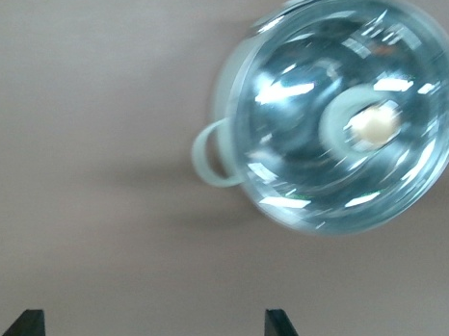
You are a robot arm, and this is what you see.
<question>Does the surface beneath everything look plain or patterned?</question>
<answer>Plain</answer>
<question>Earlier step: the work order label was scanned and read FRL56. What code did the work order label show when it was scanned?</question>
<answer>FRL56</answer>
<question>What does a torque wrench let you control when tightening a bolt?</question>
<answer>How much turning force is applied</answer>
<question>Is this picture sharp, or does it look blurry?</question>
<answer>It looks blurry, with soft edges throughout.</answer>
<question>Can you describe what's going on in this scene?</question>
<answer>A pale pot with a shiny see-through lid and a light round knob sits on a plain greyish-beige surface, partly cut off by the frame. Two dark gripper tips show at the bottom edge, and they aren't touching the pot.</answer>
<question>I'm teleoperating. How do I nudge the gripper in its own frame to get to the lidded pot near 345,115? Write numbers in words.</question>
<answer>right sixteen centimetres, up ten centimetres, forward seventeen centimetres</answer>
